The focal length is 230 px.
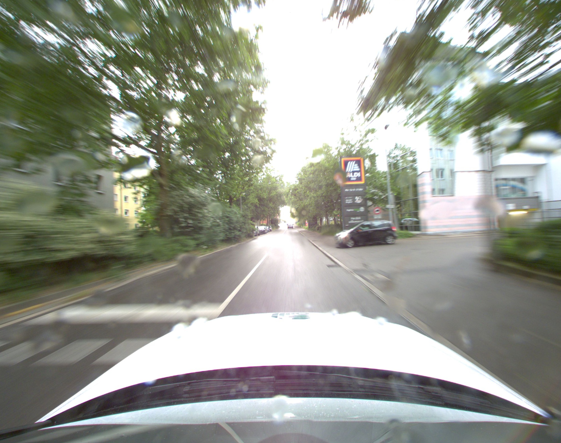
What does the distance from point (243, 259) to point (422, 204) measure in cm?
1729

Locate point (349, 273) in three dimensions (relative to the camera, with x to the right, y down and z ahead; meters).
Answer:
(2.21, 1.62, 7.22)

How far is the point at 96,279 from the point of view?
20.8ft

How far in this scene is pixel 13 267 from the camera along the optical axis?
471cm

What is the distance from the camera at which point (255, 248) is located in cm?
1635

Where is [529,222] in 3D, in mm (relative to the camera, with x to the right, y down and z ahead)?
(6412, 22, 5749)

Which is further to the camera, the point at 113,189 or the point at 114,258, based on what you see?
the point at 113,189

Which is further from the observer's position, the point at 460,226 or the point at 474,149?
the point at 460,226

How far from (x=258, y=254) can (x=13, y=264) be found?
8802mm

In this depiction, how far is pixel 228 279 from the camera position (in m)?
6.75

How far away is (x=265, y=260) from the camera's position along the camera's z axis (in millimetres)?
10476

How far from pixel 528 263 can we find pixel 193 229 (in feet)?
44.4

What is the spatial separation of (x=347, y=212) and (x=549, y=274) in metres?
16.6

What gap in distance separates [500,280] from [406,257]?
155 inches

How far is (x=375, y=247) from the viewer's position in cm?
1246

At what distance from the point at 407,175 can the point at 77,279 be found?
2546 cm

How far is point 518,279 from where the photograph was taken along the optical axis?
15.9 ft

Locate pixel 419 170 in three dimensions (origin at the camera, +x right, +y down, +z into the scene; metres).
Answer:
(12.54, -4.52, 20.51)

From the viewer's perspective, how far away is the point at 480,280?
16.6 feet

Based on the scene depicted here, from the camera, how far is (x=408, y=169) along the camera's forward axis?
75.7 ft

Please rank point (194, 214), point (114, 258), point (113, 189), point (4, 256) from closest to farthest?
point (4, 256)
point (114, 258)
point (194, 214)
point (113, 189)

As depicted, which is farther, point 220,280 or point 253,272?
point 253,272

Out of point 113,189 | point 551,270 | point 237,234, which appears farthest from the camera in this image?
point 113,189
